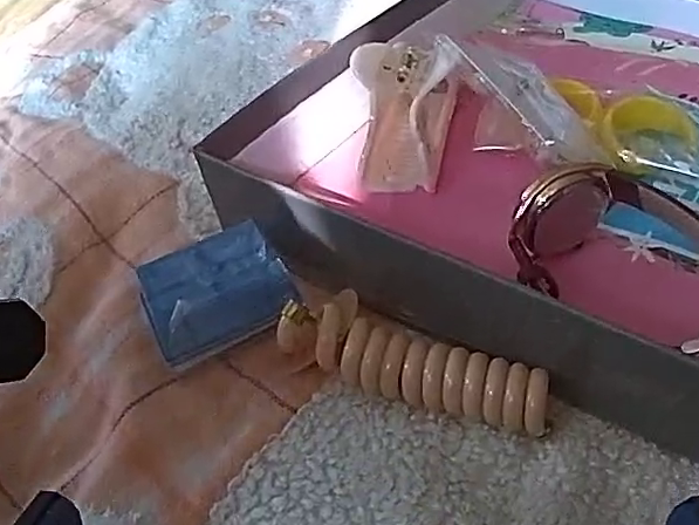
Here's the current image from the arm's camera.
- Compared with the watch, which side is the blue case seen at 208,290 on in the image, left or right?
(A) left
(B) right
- A
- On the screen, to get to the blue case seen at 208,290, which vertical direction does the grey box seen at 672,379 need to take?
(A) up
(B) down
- A
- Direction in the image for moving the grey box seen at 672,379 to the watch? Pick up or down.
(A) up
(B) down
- A
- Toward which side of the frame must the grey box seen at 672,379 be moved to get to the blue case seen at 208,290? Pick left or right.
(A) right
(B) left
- B
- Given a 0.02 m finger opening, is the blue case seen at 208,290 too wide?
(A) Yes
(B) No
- A
